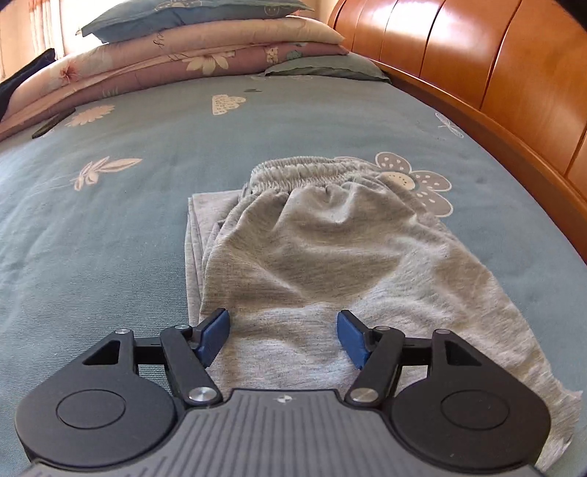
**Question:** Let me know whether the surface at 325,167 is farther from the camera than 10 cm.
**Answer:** yes

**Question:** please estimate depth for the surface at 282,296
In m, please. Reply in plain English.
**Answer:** The range from the camera to the surface at 282,296 is 0.160 m.

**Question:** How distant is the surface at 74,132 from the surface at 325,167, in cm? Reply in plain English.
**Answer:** The Euclidean distance from the surface at 325,167 to the surface at 74,132 measures 58.8 cm.

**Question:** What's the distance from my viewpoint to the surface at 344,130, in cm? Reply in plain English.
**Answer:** The depth of the surface at 344,130 is 40.3 cm.

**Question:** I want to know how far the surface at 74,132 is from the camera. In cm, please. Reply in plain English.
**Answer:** From where the picture was taken, the surface at 74,132 is about 43.7 cm away.

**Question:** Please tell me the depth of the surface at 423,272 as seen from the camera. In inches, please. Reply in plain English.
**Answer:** The surface at 423,272 is at a depth of 6.5 in.

